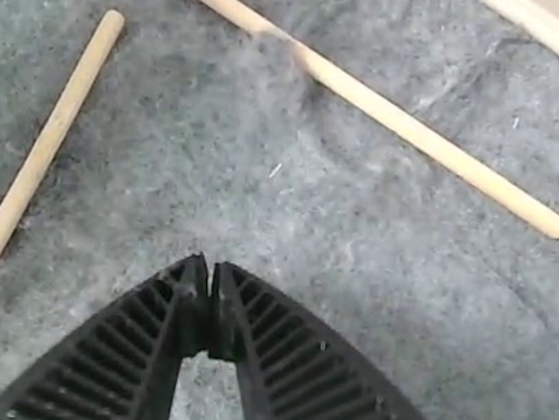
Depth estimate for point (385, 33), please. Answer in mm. 170 millimeters
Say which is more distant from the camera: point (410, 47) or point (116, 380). point (410, 47)
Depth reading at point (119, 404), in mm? 90 millimeters
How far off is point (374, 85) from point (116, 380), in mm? 106 millimeters
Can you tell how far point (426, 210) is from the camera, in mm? 159 millimeters
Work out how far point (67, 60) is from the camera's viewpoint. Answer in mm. 168 millimeters
